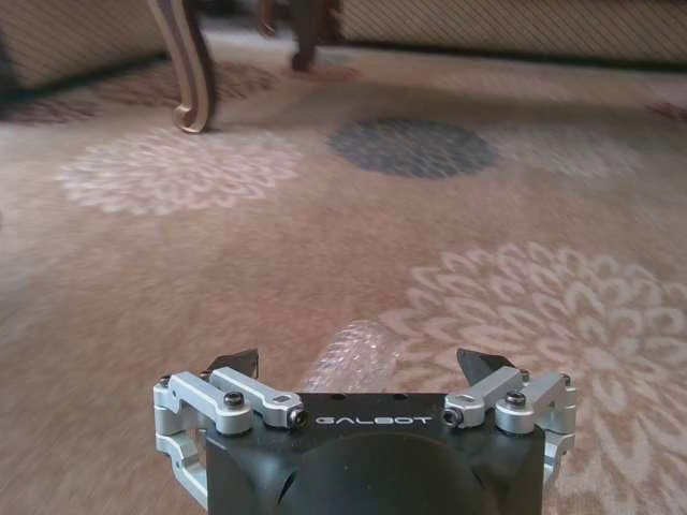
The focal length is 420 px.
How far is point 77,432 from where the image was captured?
0.36 m

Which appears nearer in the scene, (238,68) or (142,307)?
(142,307)

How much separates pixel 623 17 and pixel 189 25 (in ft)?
5.35

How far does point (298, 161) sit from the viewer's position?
2.758 feet

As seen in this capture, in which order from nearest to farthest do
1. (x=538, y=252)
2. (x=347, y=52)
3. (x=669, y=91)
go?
1. (x=538, y=252)
2. (x=669, y=91)
3. (x=347, y=52)

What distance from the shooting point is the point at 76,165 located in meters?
0.80

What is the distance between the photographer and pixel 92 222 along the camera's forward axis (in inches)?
24.99

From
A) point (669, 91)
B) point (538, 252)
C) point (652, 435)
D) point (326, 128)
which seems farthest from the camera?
point (669, 91)

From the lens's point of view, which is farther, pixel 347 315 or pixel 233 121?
pixel 233 121

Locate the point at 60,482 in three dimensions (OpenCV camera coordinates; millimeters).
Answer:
(-215, 172, 323)

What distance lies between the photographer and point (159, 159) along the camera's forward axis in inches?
32.84

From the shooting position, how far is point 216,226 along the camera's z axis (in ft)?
2.08

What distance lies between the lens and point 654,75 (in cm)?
159.1

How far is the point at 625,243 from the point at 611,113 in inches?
30.08

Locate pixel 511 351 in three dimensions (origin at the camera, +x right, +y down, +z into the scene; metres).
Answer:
(0.184, 0.097, 0.444)

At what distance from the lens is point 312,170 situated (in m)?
0.81

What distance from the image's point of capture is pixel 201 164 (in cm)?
81.9

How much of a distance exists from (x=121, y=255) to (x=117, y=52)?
1.07m

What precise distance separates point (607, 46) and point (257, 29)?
1.68 meters

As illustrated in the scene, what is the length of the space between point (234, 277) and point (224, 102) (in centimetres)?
80.2

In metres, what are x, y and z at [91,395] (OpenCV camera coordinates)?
(-0.229, 0.126, 0.387)

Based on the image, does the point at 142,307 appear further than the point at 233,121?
No

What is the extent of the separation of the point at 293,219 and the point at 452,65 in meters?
1.33
